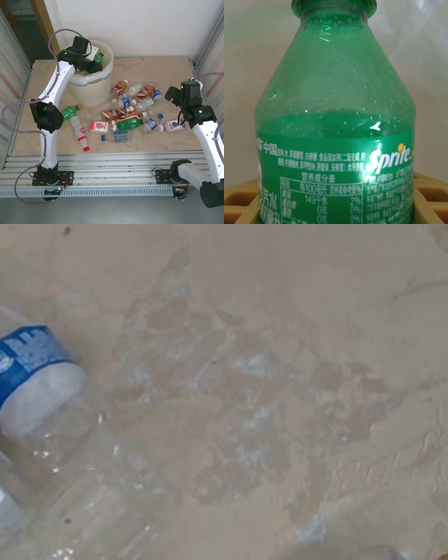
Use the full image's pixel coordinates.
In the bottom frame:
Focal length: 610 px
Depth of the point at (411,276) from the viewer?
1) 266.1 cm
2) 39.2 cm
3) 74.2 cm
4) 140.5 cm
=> 2)
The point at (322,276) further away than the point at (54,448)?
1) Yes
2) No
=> 1)
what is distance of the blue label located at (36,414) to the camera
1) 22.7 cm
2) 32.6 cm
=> 2)
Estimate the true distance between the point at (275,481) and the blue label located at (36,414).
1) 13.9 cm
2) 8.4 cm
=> 1)
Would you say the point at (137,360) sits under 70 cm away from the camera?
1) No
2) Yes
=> 2)
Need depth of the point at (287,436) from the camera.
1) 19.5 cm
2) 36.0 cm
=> 2)
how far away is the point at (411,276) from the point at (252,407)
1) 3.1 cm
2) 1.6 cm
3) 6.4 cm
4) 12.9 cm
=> 4)
